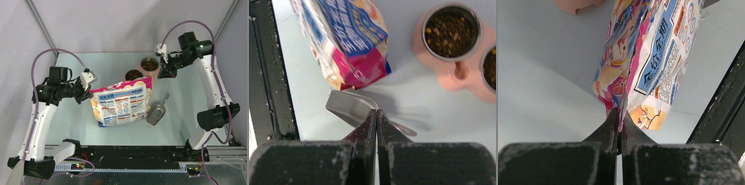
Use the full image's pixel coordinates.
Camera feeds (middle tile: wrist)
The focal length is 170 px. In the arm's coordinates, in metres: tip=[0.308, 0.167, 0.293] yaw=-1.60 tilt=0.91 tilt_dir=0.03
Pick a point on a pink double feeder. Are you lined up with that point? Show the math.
Pink double feeder: pixel (458, 83)
Where the gripper would land if it went straight down: (385, 101)
Gap right in the image ≈ 0.166 m
Gap up in the image ≈ 0.043 m
Image right, in the arm's axes = (cos(yaw), sin(yaw)) = (cos(-1.60), sin(-1.60)) = (-0.029, -1.000)
Image up, in the arm's axes = (-sin(yaw), cos(yaw)) = (1.000, -0.029)
Move = gap right × image right + gap up × image up = 0.166 × (-0.029, -1.000) + 0.043 × (1.000, -0.029) = (0.038, -0.167) m
Goal = tip + move = (0.308, 0.167) + (0.038, -0.167) = (0.346, 0.000) m
Length of the move = √(0.038² + (-0.167)²) = 0.171 m
Lined up (within 0.02 m)? 0.171 ≥ 0.02, so no
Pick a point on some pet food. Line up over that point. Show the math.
Pet food: pixel (450, 33)
Where the gripper would land if it went straight down: (385, 101)
Gap right in the image ≈ 0.151 m
Gap up in the image ≈ 0.158 m
Image right, in the arm's axes = (cos(yaw), sin(yaw)) = (cos(-1.60), sin(-1.60)) = (-0.029, -1.000)
Image up, in the arm's axes = (-sin(yaw), cos(yaw)) = (1.000, -0.029)
Move = gap right × image right + gap up × image up = 0.151 × (-0.029, -1.000) + 0.158 × (1.000, -0.029) = (0.154, -0.156) m
Goal = tip + move = (0.308, 0.167) + (0.154, -0.156) = (0.462, 0.011) m
Length of the move = √(0.154² + (-0.156)²) = 0.219 m
Lined up already (within 0.02 m)? 0.219 ≥ 0.02, so no
